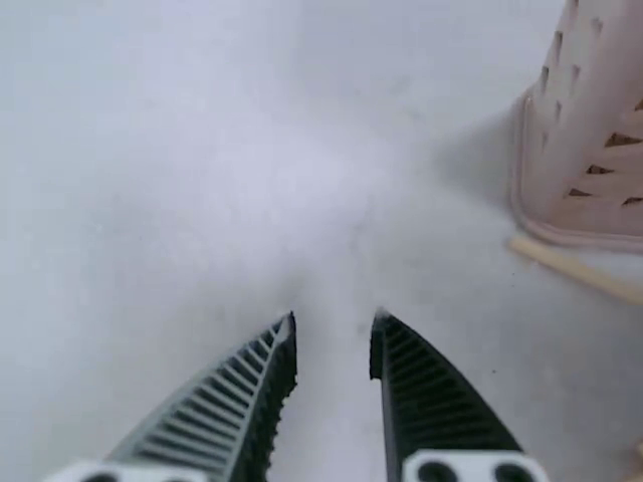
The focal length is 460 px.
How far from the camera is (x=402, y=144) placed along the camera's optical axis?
0.190 meters

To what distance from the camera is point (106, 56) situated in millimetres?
226

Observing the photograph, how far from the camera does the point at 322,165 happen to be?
7.60 inches

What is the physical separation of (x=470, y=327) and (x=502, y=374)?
0.060ft

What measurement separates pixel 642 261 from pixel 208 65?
19.5 centimetres

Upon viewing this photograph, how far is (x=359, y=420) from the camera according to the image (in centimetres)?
16.5

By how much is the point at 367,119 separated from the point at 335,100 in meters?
0.018

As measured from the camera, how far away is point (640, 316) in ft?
0.513

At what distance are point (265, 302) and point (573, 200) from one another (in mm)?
114

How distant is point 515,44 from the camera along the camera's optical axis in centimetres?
19.5

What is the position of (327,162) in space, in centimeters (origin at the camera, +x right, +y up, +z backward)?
(0.7, 3.1, -19.3)

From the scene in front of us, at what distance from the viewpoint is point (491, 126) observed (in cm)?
18.6

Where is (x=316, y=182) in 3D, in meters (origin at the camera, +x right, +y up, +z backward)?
(0.003, 0.022, -0.191)

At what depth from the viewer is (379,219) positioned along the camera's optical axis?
0.183m

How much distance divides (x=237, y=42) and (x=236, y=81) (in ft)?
0.069

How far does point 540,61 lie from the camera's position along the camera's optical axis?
0.191 metres

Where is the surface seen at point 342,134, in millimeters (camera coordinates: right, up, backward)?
(13, 44, -196)

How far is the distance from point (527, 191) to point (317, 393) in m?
0.106
